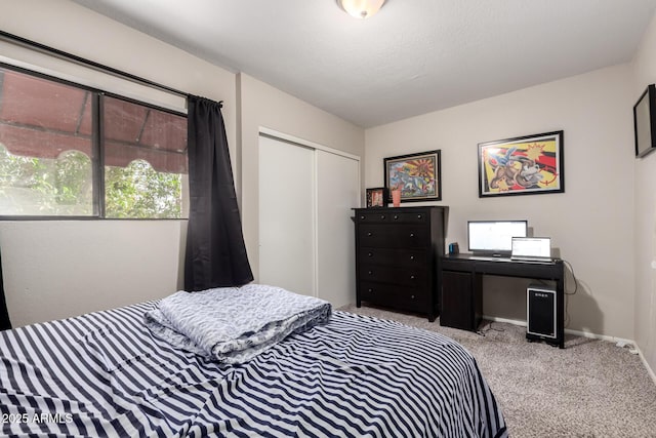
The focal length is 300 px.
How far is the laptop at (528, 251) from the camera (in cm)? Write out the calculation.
Edges: (511, 249), (551, 249)
Actual size ≈ 38.4 cm
Apparent size = 551 − 511 = 40 px
Distance = focal length × actual size / apparent size = 300 × 38.4 / 40 = 288.0 cm
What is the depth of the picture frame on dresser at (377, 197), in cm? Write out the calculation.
Edges: (366, 197), (388, 197)
Actual size ≈ 30.8 cm
Apparent size = 388 − 366 = 22 px
Distance = focal length × actual size / apparent size = 300 × 30.8 / 22 = 420.0 cm
